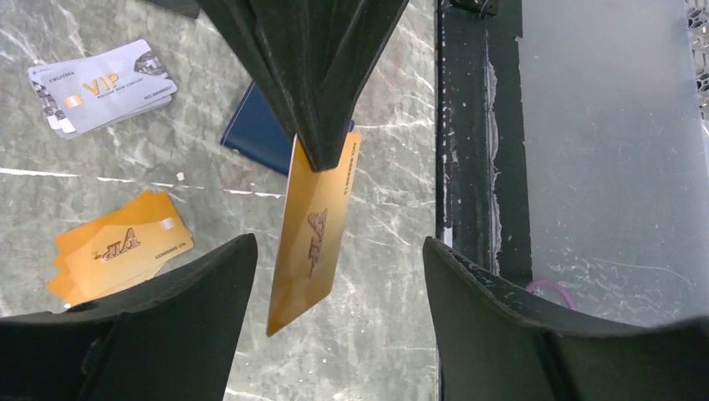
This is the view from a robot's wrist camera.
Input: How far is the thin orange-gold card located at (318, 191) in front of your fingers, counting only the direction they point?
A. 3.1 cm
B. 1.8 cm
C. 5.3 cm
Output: B
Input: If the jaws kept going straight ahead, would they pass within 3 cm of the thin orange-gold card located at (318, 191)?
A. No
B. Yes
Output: B
